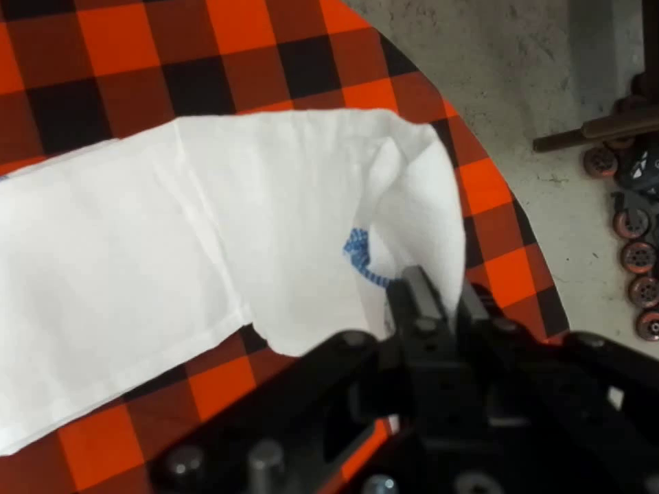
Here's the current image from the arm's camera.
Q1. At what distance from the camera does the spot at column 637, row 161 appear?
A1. 133.6 centimetres.

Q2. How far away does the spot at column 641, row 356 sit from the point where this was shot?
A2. 11.5 centimetres.

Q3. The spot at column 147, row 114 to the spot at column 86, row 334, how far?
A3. 14.4 centimetres.

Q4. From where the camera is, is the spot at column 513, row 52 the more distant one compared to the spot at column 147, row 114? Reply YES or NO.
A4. YES.

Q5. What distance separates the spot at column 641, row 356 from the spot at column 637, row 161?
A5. 145.7 centimetres.

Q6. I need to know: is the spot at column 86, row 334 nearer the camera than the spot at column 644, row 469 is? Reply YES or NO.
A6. NO.

